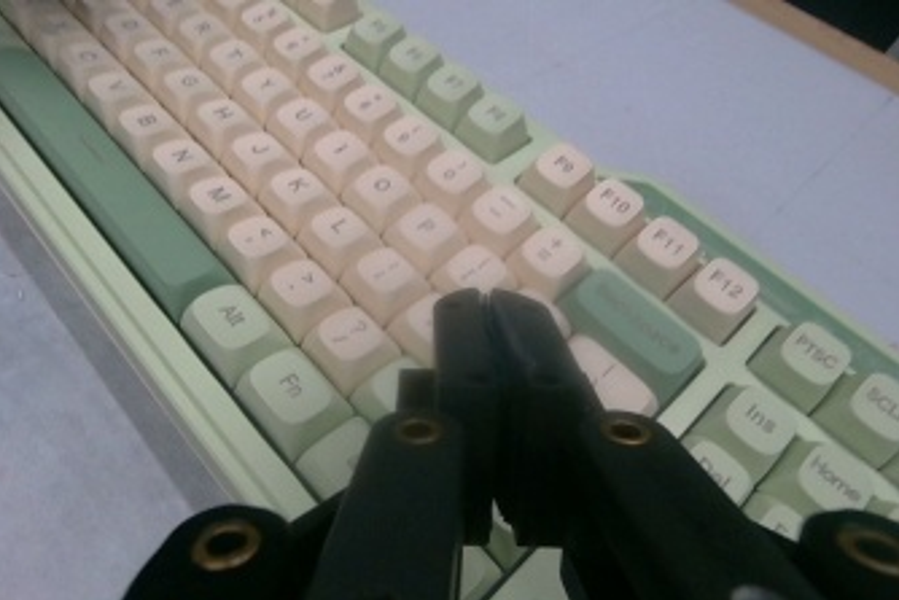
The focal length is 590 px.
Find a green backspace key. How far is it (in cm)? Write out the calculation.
Location: (631, 326)
Endpoints: (577, 286), (687, 381)
Size in pixels = √((687 − 577)² + (381 − 286)²) = 145 px
Real size ≈ 3.5 cm
Distance = focal length × real size / size in pixels = 590 × 3.5 / 145 = 14.2 cm
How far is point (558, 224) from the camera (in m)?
0.170
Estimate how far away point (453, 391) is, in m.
0.078
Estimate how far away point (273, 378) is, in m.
0.130
